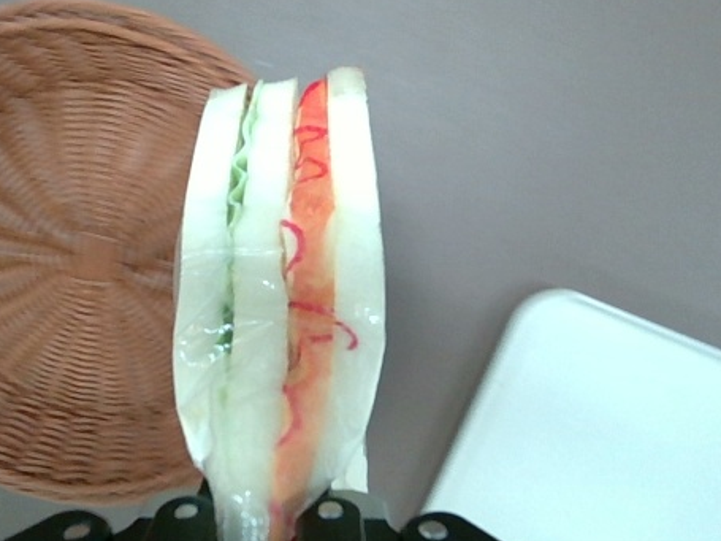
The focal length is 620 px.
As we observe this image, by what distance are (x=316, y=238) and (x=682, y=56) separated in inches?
13.75

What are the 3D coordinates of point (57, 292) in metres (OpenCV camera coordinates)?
(-0.195, 0.014, 0.384)

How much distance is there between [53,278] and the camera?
0.382 m

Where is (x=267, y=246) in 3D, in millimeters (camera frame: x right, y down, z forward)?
(-22, -5, 142)

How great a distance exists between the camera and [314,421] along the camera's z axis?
0.426 feet

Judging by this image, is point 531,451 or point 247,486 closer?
point 247,486

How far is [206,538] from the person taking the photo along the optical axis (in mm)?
108

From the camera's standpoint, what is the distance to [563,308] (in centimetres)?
41.2

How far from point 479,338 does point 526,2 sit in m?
0.214

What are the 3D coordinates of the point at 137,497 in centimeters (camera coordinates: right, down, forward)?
(-13.7, 13.9, 36.9)

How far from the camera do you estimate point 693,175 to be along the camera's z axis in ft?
1.330

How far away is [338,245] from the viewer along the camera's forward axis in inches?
5.62

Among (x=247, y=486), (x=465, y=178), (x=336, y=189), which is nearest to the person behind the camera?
(x=247, y=486)

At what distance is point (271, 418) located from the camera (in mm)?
129

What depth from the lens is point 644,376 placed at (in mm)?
424

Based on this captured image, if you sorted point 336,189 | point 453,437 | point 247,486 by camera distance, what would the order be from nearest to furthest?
point 247,486, point 336,189, point 453,437

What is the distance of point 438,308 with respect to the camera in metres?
0.412

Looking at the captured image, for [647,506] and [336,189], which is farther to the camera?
[647,506]

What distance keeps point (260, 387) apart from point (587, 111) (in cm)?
33.5

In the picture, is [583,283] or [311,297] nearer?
[311,297]

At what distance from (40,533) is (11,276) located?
325 mm

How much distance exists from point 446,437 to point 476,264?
12.2 centimetres

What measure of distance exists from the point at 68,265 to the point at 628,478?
403 millimetres
